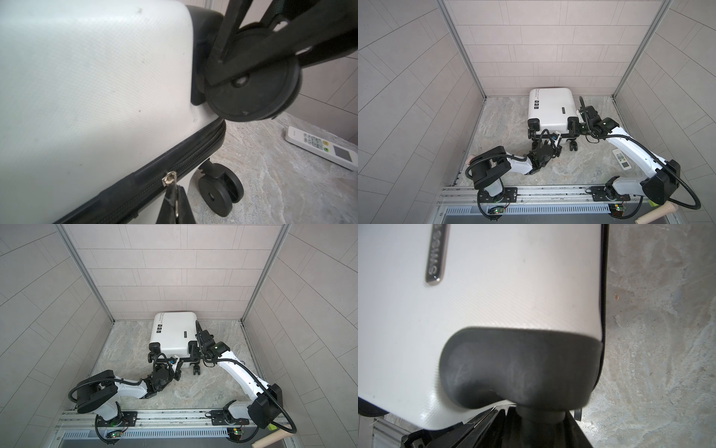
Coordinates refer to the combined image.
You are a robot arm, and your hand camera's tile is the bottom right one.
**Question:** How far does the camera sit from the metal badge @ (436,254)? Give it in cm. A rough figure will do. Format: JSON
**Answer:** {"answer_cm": 8}

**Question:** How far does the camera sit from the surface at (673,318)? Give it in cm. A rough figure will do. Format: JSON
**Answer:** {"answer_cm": 21}

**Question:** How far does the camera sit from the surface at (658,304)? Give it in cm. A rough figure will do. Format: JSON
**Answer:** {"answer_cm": 22}

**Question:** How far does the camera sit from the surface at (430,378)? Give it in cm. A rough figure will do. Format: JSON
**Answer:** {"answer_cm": 7}

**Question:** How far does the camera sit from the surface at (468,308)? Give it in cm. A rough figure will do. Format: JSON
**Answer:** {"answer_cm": 6}

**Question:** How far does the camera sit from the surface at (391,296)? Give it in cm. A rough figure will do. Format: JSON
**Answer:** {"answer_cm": 9}

